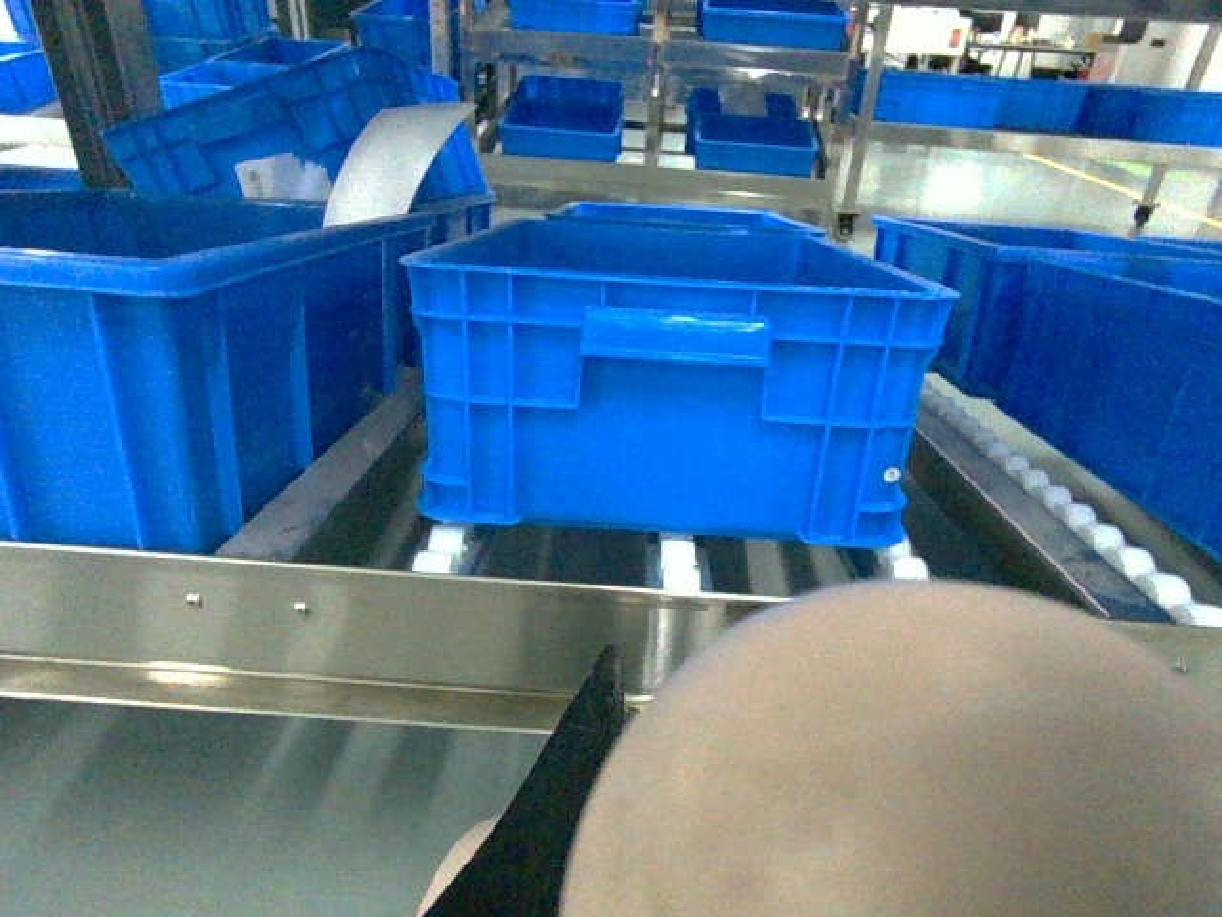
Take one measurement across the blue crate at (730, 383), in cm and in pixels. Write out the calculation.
True span ≈ 29.1 cm
Edges: (424, 365), (919, 395)
Span in pixels = √((919 - 424)² + (395 - 365)²) = 496 px
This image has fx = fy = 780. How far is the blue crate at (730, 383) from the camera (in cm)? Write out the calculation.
Depth = focal length · true span / span in pixels = 780 · 29.1 / 496 = 45.8 cm
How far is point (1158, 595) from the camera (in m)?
0.469
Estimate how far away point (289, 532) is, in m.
0.453
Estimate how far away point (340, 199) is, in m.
0.773
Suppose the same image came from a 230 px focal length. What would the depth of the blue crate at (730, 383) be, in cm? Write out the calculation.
Depth = focal length · true span / span in pixels = 230 · 29.1 / 496 = 13.5 cm
